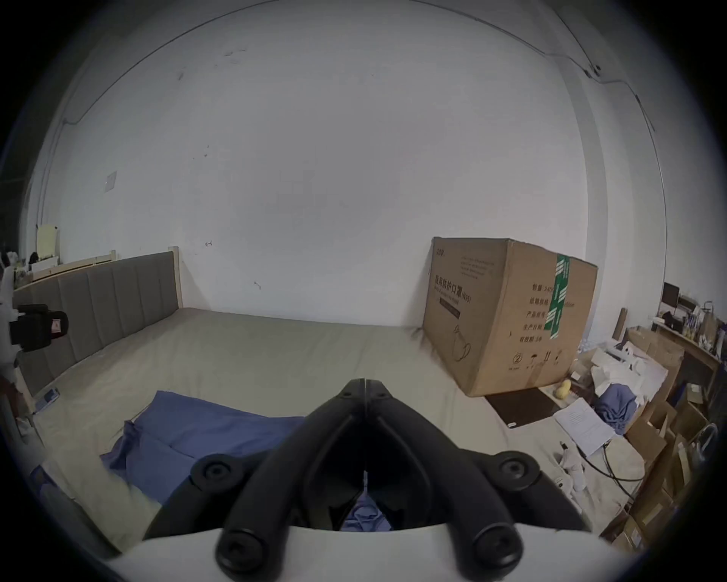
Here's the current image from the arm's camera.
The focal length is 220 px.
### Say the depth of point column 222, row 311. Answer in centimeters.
111.2 centimeters.

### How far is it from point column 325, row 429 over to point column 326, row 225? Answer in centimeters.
105.9 centimeters.

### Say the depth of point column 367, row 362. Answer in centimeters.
76.8 centimeters.

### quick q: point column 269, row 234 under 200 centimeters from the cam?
Yep.

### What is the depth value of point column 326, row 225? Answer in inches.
41.0 inches.

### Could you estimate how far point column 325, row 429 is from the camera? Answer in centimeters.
6.8 centimeters.

